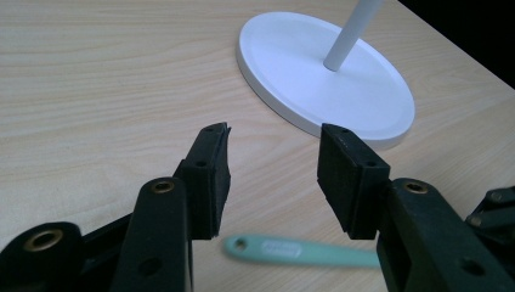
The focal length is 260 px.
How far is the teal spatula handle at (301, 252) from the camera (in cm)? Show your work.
True size ≈ 1.3 cm
Endpoints: (300, 264), (303, 241)
Size in the image = √((303 - 300)² + (264 - 241)²) = 23 px
Distance from the camera = focal length · true size / size in the image = 260 · 1.3 / 23 = 14.7 cm
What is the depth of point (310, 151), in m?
0.22
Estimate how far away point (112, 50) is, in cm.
21.9
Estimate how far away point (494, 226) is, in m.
0.16
